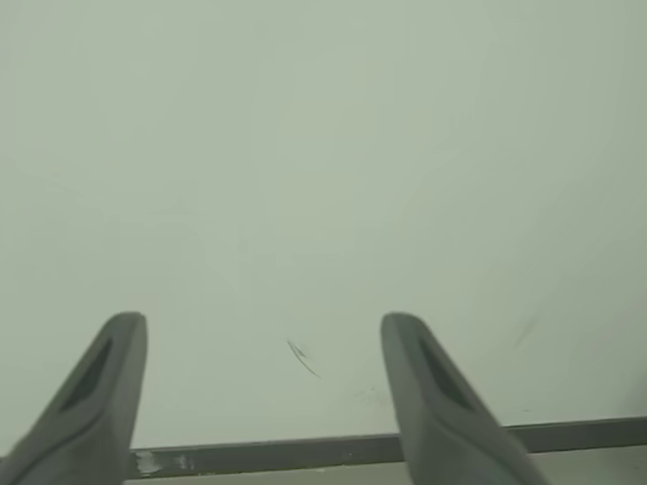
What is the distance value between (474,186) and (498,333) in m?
0.18

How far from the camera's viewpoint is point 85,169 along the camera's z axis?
1.754 ft

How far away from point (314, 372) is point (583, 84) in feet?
1.29

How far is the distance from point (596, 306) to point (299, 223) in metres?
0.34

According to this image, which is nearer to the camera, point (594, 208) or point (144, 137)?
point (144, 137)

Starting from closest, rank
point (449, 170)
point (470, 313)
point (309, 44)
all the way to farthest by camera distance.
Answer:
point (309, 44), point (449, 170), point (470, 313)

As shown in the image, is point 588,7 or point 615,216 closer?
point 588,7

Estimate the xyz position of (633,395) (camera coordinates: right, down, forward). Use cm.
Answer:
(36.8, 18.4, 72.7)

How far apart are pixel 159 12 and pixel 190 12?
0.03 metres

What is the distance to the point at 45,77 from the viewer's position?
19.50 inches

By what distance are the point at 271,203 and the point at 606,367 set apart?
43.6cm

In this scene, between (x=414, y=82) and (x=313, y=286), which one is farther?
(x=313, y=286)

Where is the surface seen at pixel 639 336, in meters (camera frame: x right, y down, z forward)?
(0.352, 0.106, 0.685)

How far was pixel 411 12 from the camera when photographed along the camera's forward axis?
1.656 ft

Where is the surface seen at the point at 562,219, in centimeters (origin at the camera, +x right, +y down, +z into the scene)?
(23.7, -2.2, 60.8)

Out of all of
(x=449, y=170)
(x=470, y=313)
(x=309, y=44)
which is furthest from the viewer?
(x=470, y=313)

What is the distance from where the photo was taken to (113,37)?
1.600ft

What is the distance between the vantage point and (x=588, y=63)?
1.769 feet

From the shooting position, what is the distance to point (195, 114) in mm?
524

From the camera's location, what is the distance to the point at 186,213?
0.56m

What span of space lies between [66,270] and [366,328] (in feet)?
1.05

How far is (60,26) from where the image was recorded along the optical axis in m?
0.48

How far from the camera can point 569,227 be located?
24.12 inches
